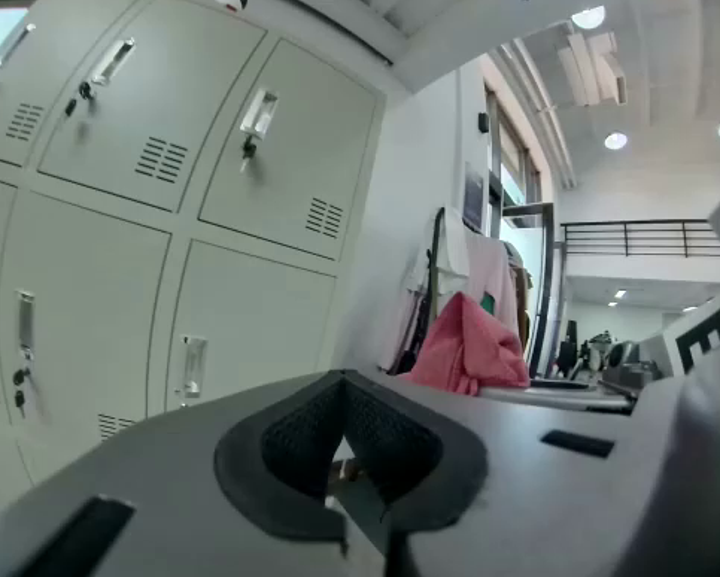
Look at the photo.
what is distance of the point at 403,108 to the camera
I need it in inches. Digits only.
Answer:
42.6
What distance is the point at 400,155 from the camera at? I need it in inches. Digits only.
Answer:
43.2
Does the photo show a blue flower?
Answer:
no
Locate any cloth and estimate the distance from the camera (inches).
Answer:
468,346, 5.9 inches
